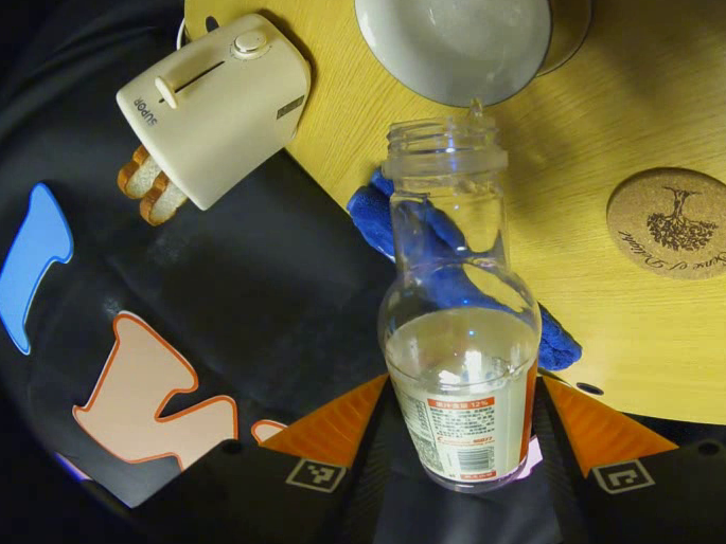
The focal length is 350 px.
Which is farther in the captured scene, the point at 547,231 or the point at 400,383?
the point at 547,231

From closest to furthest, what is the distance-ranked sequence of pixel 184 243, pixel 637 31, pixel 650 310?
pixel 637 31
pixel 650 310
pixel 184 243

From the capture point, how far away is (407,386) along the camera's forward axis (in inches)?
4.32

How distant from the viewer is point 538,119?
14.7cm

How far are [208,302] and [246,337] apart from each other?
0.243 ft

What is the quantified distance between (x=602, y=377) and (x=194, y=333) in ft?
1.825

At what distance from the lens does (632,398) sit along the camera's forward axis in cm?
34.9

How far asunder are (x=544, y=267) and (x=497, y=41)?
210 mm

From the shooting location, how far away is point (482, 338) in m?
0.095

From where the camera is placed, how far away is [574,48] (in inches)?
3.62

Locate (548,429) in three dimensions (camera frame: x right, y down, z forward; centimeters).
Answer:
(5.8, 6.4, 9.2)

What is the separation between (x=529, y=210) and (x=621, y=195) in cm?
7.6

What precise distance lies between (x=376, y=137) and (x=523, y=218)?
6.12 inches

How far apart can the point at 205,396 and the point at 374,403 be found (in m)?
0.398

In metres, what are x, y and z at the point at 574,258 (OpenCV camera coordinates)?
(0.154, -0.009, 0.214)

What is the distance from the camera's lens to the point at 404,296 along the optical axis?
106 millimetres

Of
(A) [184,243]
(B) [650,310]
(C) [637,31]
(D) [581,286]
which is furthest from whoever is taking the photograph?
(A) [184,243]

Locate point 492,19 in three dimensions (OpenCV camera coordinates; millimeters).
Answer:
(41, -113, 91)

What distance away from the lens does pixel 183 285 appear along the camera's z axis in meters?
0.426

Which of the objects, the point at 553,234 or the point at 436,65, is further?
the point at 553,234

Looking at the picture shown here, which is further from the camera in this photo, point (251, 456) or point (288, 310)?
point (288, 310)

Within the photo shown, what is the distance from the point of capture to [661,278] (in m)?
0.162

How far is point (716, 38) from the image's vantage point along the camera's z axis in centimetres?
3.9
